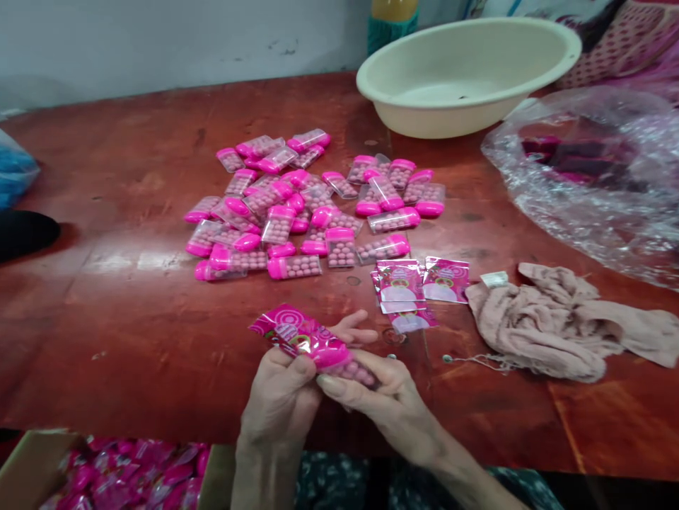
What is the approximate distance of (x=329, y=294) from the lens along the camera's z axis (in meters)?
0.287

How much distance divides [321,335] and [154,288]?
0.285 m

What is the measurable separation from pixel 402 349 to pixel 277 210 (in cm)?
28.1

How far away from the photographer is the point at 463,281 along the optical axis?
0.930ft

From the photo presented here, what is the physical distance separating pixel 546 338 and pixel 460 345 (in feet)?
0.251

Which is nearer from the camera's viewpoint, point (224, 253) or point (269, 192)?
point (224, 253)

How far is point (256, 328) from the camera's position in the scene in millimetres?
172

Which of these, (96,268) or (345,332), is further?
(96,268)

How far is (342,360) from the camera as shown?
0.561 ft

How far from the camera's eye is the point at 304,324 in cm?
17.8

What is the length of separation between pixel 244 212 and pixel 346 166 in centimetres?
21.9

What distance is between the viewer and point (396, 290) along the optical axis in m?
0.279

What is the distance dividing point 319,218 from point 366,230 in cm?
7.4

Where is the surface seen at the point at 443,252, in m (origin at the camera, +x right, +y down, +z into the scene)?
(0.139, -0.005, 0.306)

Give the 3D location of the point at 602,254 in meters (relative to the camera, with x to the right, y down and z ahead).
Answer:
(0.322, -0.001, 0.286)

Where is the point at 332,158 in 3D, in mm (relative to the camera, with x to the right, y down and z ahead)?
(-14, -235, 407)

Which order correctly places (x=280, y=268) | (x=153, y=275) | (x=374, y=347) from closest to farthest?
(x=374, y=347) → (x=280, y=268) → (x=153, y=275)

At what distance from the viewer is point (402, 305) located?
273 mm

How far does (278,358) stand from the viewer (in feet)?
0.612

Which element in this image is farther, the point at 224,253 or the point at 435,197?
the point at 435,197

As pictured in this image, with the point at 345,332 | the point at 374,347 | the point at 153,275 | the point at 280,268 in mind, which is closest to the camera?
the point at 345,332

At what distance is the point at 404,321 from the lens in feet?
0.878

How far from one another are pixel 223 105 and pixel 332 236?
1.809 feet
